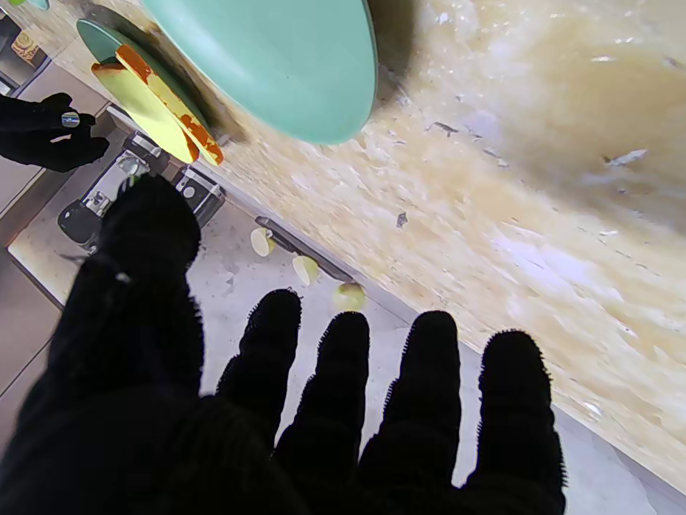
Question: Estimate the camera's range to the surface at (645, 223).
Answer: I'd say 17.1 centimeters.

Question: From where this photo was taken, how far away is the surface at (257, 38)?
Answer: Somewhere near 22.2 centimeters.

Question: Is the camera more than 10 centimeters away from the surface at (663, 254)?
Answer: Yes.

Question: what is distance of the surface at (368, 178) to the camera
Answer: The surface at (368, 178) sits about 29.0 centimeters away.

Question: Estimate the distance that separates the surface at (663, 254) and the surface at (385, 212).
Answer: Roughly 17.5 centimeters.

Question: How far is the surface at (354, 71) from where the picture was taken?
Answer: I'd estimate 17.5 centimeters.

